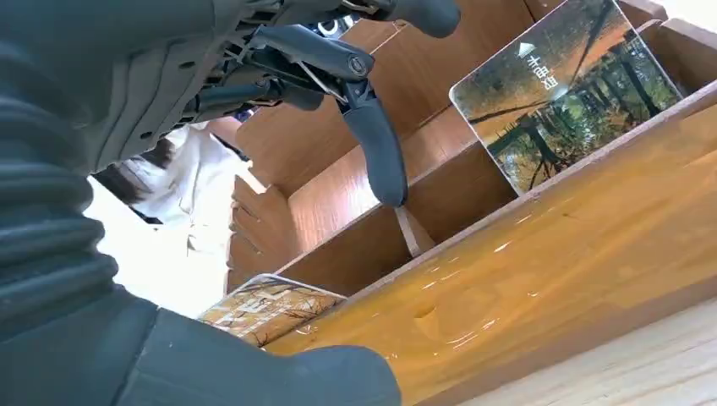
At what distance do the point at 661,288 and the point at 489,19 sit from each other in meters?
0.147

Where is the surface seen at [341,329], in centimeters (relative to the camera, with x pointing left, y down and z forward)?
(0.5, 4.3, 12.6)

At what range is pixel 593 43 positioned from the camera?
0.108 m

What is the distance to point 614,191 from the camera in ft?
0.322

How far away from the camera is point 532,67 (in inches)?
4.49

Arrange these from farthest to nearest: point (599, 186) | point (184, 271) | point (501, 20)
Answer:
point (184, 271) → point (501, 20) → point (599, 186)

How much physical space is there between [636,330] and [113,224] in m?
0.568

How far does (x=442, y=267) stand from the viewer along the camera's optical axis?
0.112m

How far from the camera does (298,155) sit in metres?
0.256

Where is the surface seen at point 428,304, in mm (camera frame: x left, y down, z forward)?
(-23, 32, 118)

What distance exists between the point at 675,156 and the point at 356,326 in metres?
0.103

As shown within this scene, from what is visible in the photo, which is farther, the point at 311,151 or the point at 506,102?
the point at 311,151

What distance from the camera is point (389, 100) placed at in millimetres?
211

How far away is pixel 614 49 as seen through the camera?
107mm

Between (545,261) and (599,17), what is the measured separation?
0.241 feet

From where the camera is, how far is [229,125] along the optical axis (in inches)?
36.32

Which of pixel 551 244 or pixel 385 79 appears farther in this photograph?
pixel 385 79

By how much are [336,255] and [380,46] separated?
0.385ft

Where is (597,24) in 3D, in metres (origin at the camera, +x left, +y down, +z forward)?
(-0.071, -0.053, 0.107)

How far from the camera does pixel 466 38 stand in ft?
0.640

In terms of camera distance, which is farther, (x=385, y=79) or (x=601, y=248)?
(x=385, y=79)

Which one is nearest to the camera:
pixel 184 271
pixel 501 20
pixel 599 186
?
pixel 599 186

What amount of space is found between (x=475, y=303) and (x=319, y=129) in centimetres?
16.6
